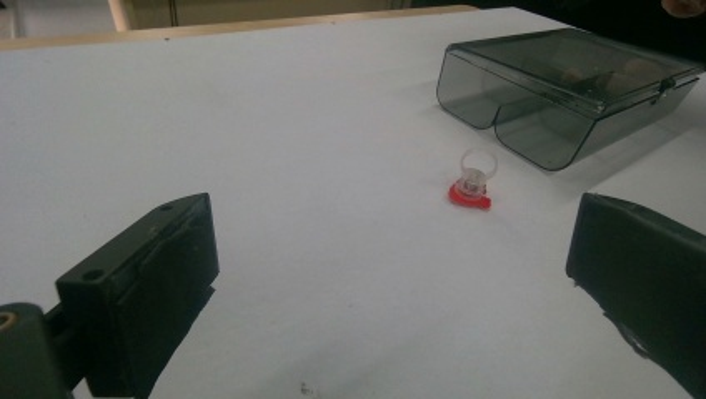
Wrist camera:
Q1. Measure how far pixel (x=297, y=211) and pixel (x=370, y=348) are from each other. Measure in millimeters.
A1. They're about 80mm apart.

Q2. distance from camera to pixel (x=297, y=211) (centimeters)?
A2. The camera is 18.6cm from pixel (x=297, y=211).

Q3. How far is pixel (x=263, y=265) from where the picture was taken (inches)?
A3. Close to 6.2in.

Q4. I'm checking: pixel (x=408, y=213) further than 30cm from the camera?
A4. No.

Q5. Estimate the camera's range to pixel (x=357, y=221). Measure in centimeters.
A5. Its depth is about 18.5cm.

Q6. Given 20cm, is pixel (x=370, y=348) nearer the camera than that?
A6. Yes.

